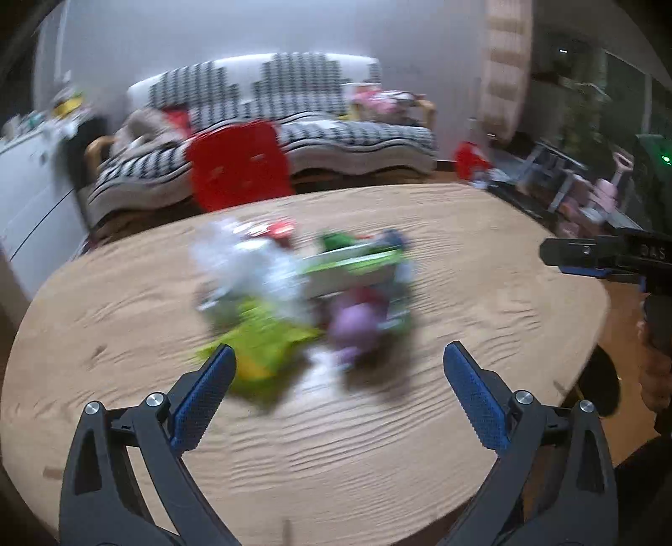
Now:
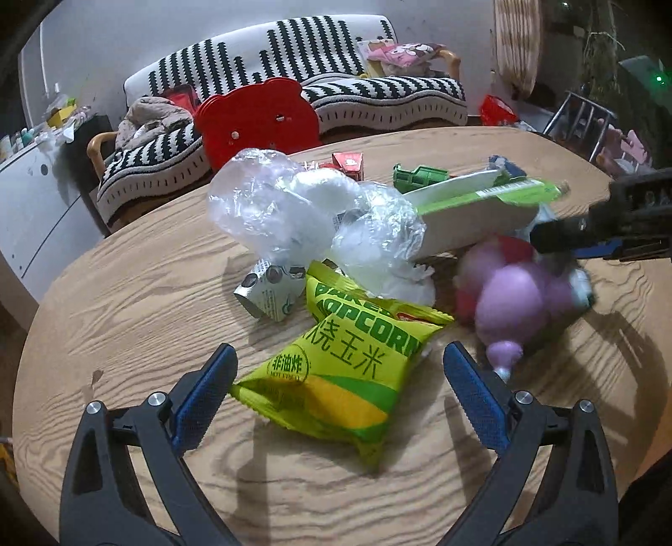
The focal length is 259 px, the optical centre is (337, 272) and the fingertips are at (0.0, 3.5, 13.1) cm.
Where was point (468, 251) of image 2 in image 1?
[337, 295]
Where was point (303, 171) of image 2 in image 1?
[247, 240]
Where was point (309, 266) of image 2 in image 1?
[242, 298]
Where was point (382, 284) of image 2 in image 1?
[279, 310]
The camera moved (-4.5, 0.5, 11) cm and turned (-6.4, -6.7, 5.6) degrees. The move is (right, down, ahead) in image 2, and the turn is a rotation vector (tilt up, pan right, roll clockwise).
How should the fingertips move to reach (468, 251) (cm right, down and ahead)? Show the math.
Match in image 1: (337, 295)
Lens distortion: too large to triangulate
Depth ≈ 13.5 cm
Right of the camera ≈ 7.6 cm
Down from the camera ≈ -1.2 cm
Offset = (right, down, depth) − fingertips = (7.6, -1.2, 13.5) − (0.0, 3.5, 13.1) = (7.6, -4.7, 0.4) cm
If I closed now, would that point be between the fingertips? no
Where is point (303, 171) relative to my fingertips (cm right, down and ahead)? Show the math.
Match in image 1: (247, 240)
Lens distortion: too large to triangulate
Depth ≈ 14.1 cm
Right of the camera ≈ -1.9 cm
Down from the camera ≈ -5.8 cm
Offset = (right, down, depth) − fingertips = (-1.9, -5.8, 14.1) − (0.0, 3.5, 13.1) = (-1.9, -9.3, 1.0) cm
If I closed now, would that point be between the fingertips? no
